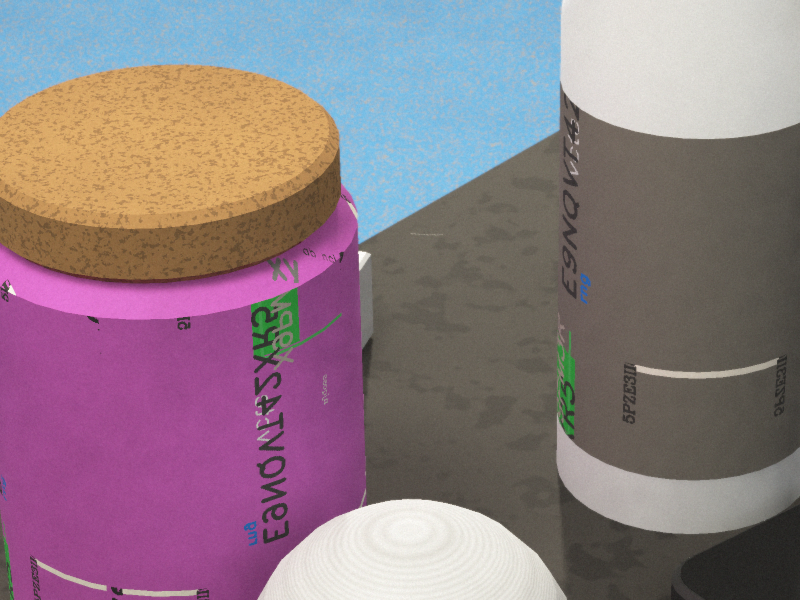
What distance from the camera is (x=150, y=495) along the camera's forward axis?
523 millimetres

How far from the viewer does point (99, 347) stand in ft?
1.666

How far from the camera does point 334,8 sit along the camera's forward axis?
2.483 metres

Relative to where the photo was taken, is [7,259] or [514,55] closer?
[7,259]

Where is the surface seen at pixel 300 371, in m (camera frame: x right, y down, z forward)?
(-0.020, 0.014, 0.522)

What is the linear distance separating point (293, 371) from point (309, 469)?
2.5 cm

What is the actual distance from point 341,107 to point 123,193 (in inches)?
70.54

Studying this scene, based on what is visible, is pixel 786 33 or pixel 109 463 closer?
pixel 109 463

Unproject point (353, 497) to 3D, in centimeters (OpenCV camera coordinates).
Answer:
(-1.0, 4.2, 55.5)

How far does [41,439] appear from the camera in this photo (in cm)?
52.6

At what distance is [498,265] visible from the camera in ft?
2.390

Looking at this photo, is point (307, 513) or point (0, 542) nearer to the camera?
point (307, 513)

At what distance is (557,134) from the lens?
80.0cm

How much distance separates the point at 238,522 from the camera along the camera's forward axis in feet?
1.738

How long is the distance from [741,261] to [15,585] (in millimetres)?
173

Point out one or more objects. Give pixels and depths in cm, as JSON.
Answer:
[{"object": "jar", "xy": [174, 334], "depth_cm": 50.5}]

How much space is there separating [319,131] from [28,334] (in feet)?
0.233

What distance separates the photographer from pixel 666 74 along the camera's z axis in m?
0.557
